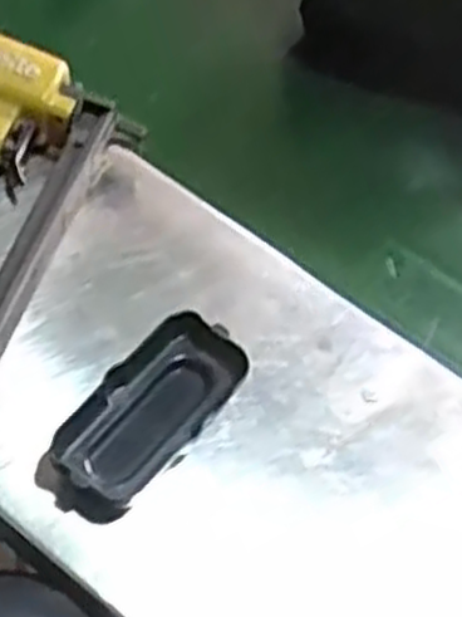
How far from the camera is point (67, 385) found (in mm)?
497

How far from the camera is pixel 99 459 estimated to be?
48.0 cm

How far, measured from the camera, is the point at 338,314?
0.550 metres

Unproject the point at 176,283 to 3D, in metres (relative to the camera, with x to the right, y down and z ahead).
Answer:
(-0.032, -0.013, 0.551)

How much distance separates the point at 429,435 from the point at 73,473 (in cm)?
19.1

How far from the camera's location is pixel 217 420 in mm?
497

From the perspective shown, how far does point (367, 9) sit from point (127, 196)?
0.209 meters

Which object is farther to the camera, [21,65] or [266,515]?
[21,65]

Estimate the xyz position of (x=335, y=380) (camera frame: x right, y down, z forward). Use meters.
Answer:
(0.056, 0.040, 0.529)

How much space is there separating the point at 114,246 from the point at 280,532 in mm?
192

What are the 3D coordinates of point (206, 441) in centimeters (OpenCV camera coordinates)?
(-1.2, 6.8, 49.0)

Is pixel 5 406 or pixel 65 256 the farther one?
pixel 65 256

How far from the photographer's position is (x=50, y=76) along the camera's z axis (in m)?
0.571

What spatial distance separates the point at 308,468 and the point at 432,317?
0.151 metres

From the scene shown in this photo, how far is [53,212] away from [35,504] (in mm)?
164

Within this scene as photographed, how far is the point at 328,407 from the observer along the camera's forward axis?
516 mm

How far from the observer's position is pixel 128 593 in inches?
17.66

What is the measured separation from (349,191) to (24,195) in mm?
332

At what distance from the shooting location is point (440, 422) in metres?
0.520

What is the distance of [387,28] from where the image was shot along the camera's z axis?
679 mm
